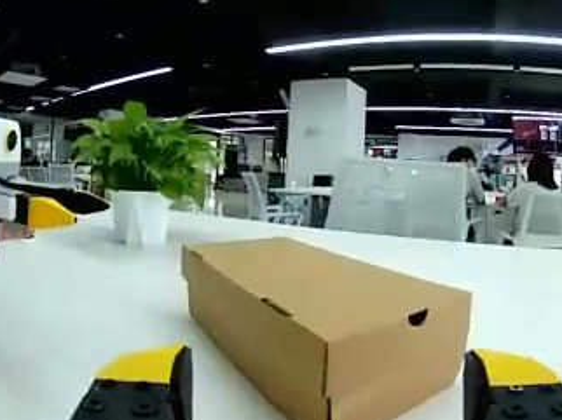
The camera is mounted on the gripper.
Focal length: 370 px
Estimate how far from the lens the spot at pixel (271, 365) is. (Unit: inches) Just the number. 10.5
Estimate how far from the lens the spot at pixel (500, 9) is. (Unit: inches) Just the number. 103.8
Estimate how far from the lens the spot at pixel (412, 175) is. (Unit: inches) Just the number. 45.4
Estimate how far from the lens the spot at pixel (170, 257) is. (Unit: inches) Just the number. 29.9
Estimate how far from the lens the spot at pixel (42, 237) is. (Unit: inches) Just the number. 32.0
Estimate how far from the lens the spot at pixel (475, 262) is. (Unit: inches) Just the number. 30.0
